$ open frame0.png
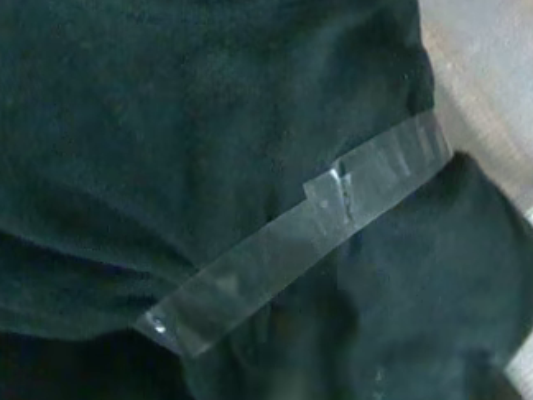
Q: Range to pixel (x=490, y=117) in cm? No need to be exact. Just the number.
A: 18
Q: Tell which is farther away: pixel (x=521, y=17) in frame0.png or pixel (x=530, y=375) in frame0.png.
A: pixel (x=530, y=375) in frame0.png
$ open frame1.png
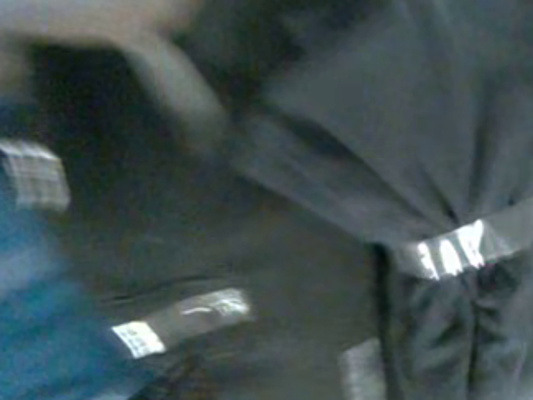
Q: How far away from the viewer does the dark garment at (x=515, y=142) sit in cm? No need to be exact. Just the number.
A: 15
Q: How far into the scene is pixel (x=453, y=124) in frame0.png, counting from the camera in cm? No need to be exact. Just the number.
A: 18
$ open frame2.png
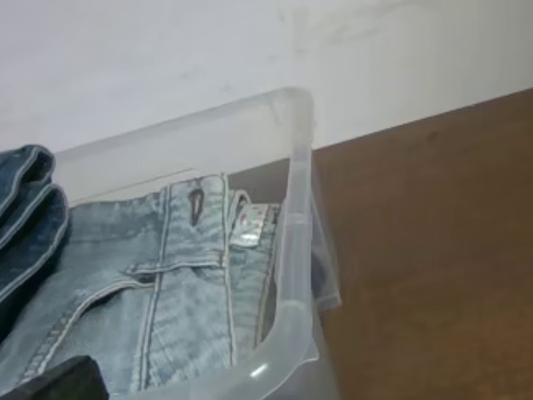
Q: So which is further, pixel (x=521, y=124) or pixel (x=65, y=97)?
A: pixel (x=65, y=97)
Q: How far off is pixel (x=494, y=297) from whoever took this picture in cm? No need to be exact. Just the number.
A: 33
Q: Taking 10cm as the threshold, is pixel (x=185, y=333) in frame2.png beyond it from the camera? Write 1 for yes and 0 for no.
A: 1
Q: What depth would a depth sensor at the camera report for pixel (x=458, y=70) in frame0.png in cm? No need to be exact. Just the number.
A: 17
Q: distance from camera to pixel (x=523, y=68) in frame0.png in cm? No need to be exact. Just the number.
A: 17
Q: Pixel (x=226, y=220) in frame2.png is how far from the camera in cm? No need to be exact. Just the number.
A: 33
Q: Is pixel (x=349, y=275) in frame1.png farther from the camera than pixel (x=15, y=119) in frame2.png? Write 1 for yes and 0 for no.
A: 0
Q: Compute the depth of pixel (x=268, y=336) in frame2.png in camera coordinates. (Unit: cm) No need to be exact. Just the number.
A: 17
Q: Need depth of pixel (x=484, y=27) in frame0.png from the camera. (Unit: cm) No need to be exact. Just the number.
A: 17
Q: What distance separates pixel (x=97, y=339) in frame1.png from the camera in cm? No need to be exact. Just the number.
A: 20
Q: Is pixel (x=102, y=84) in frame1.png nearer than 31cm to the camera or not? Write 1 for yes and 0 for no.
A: 1
